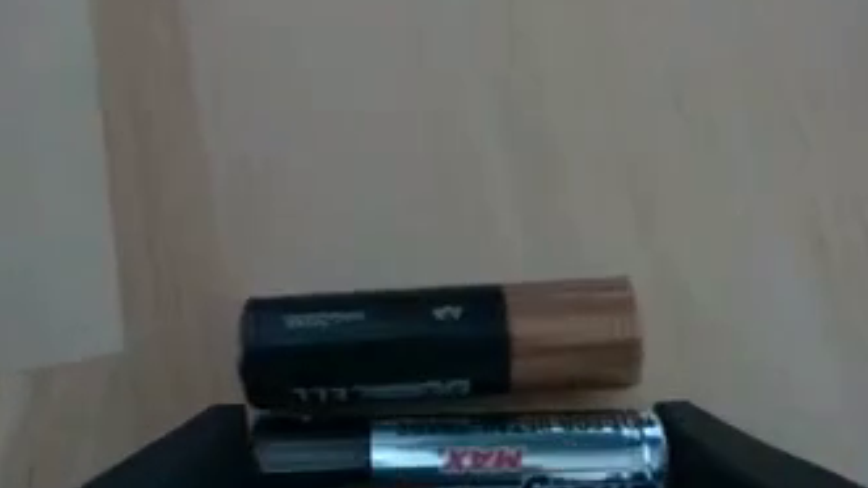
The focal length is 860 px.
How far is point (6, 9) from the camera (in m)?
0.125
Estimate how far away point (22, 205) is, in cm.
11.6
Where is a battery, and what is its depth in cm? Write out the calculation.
Pixel: (567, 468)
Endpoints: (260, 474), (666, 468)
Apparent span = √((666 − 260)² + (474 − 468)²) = 406 px
Real span ≈ 4.5 cm
Depth = focal length × real span / apparent span = 860 × 4.5 / 406 = 9.5 cm
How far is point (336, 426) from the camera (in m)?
0.096
